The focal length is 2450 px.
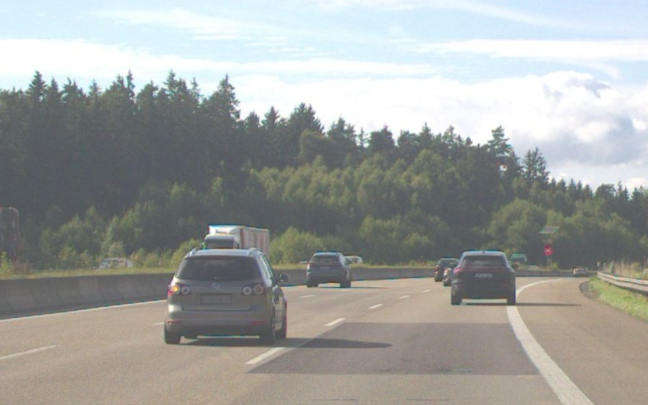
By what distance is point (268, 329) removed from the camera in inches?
1464

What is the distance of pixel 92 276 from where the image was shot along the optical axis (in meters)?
69.3

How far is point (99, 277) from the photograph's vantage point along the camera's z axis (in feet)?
231

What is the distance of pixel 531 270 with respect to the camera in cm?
7137

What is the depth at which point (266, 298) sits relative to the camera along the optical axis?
123 ft
